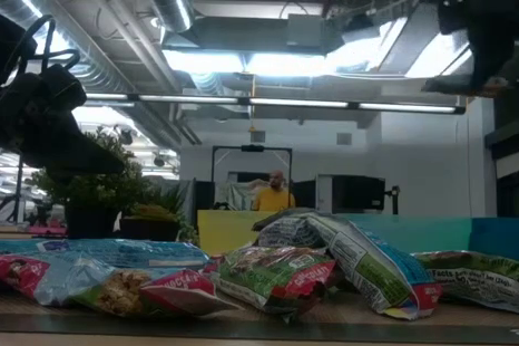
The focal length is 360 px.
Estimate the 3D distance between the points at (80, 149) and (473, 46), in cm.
52.8
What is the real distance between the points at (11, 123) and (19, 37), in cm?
15.6
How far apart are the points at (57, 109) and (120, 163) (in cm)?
10.2
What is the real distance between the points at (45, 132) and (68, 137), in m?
0.028
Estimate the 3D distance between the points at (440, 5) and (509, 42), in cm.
11.1
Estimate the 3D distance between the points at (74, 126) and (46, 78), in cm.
7.0
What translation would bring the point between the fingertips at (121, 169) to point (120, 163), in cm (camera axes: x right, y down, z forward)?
0.1, -0.6, -0.5
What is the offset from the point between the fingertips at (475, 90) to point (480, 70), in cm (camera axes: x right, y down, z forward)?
-0.3, -2.2, -2.1
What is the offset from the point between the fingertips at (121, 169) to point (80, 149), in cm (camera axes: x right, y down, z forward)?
-3.6, -2.0, -2.1
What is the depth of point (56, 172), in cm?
41.7
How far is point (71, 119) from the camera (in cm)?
39.6
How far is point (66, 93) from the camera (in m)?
0.421
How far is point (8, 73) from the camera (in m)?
0.413
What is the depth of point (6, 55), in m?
0.399
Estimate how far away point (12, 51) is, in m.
0.405
